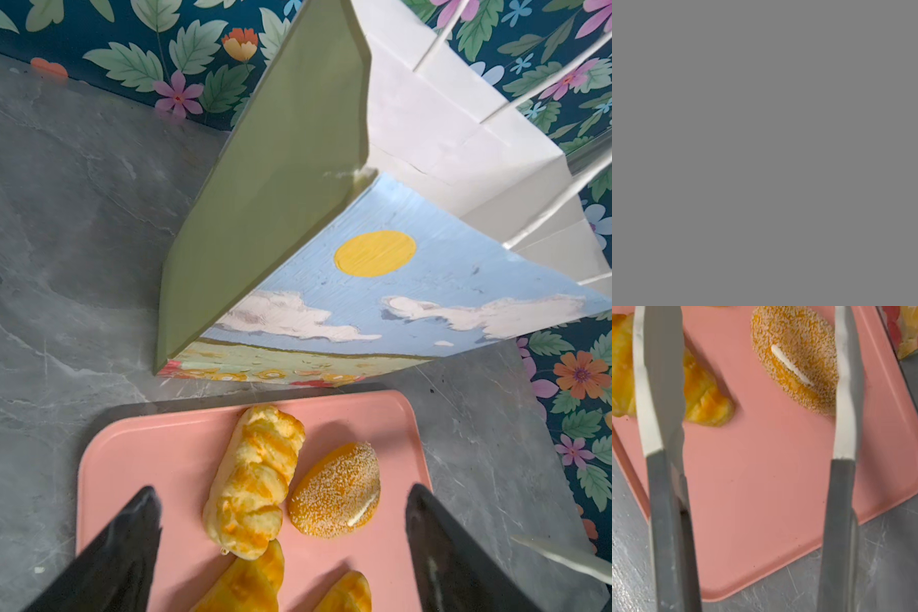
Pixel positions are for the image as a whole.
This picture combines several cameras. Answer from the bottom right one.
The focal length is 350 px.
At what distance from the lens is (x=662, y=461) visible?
0.09m

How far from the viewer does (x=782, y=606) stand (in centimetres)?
33.3

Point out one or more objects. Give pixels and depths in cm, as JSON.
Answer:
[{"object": "speckled bun", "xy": [794, 351], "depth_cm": 29.5}]

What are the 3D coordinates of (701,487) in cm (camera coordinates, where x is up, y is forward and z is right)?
(-2.6, 32.7, -5.9)

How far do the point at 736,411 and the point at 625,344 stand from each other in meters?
0.11

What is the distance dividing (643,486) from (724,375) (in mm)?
122

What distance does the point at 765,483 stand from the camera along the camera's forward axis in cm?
33.5

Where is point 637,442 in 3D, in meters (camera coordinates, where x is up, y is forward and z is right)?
(0.013, 0.323, -0.117)

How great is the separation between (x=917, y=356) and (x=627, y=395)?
27.5 cm

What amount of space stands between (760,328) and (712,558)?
19.6 cm

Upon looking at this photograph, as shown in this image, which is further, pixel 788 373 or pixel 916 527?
pixel 916 527

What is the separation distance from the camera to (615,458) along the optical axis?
12.12 inches

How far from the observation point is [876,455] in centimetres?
35.0

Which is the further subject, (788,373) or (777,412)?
(777,412)

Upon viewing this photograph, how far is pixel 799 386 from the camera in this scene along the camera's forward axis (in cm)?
30.1

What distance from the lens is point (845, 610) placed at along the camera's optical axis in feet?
0.24

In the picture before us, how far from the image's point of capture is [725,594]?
315 mm

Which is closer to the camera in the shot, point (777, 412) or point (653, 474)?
point (653, 474)
